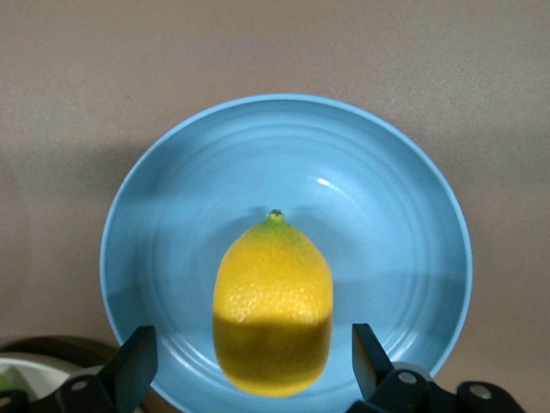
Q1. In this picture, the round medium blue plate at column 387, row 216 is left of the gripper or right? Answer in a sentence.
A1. Relative to my fingers, the round medium blue plate at column 387, row 216 is on my right.

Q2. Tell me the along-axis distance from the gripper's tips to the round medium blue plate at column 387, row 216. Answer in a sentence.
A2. The axial distance from the jaws to the round medium blue plate at column 387, row 216 is 2.8 centimeters.

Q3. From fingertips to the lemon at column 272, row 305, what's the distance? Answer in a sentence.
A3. The gap from the gripper tips to the lemon at column 272, row 305 is around 2.9 centimeters.

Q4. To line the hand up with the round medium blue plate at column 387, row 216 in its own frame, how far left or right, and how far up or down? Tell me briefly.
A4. It's 7.3 centimeters to the right and 5.2 centimeters up.

